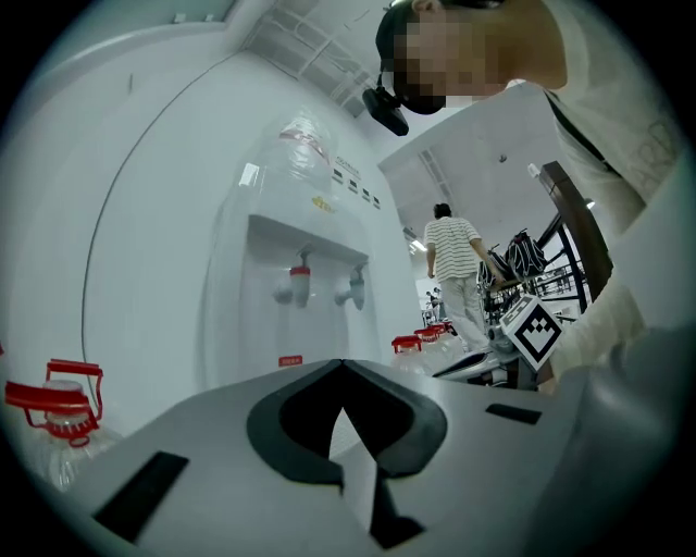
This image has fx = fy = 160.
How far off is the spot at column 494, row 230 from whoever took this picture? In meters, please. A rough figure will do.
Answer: 4.62 meters
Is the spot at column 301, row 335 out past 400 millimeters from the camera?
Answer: no
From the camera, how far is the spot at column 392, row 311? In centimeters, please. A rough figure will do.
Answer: 92 centimeters
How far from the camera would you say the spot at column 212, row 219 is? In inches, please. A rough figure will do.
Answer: 15 inches
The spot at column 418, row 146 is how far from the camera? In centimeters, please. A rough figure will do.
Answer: 137 centimeters
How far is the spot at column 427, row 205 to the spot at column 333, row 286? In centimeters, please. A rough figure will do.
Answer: 485 centimeters
